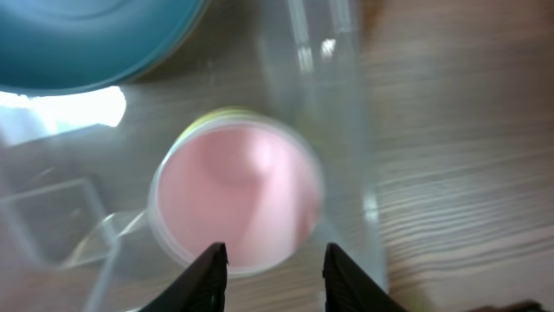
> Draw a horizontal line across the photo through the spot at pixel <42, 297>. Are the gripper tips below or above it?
above
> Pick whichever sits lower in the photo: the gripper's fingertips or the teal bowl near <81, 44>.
the gripper's fingertips
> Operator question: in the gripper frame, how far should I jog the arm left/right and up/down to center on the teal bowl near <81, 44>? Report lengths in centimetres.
13.6 centimetres left, 5.7 centimetres up
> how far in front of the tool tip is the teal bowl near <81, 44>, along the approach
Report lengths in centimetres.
13.8 centimetres
